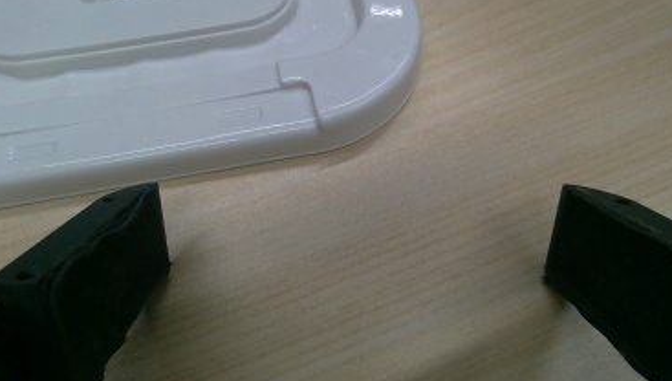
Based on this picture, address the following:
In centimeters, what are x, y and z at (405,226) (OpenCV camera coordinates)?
(1.8, 0.9, 10.5)

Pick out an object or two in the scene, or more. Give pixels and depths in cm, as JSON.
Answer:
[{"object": "white plastic bin lid", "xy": [207, 97], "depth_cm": 10.9}]

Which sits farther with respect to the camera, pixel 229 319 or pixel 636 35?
pixel 636 35

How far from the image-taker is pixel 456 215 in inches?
4.21

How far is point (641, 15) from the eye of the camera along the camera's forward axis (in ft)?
0.455

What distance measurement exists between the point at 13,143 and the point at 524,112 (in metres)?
0.144

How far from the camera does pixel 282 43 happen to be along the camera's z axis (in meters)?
0.121

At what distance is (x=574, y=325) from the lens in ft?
0.317

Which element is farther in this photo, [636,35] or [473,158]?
[636,35]

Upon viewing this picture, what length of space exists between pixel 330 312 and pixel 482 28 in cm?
10.6

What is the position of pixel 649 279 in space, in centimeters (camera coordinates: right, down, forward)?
(5.0, 1.4, 6.6)

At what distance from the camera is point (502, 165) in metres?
0.113

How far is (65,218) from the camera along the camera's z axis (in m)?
0.103

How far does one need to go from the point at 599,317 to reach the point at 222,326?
3.09 inches

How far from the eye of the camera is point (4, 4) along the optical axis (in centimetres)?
11.8

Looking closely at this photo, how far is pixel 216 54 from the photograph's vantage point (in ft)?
0.388

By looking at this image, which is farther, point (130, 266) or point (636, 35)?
point (636, 35)

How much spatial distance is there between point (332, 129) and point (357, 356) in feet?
0.185
